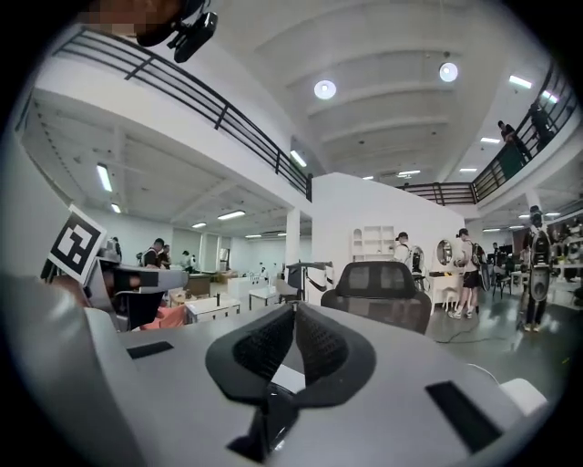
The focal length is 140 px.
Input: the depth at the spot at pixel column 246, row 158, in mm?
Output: Looks like 2030 mm.
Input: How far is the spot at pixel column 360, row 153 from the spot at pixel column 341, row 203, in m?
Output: Just about 3.556 m.
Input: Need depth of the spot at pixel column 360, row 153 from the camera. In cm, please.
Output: The camera is 528.9 cm from the spot at pixel column 360, row 153.
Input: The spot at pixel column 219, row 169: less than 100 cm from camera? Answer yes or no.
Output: no
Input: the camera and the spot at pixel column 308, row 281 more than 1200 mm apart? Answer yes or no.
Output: yes
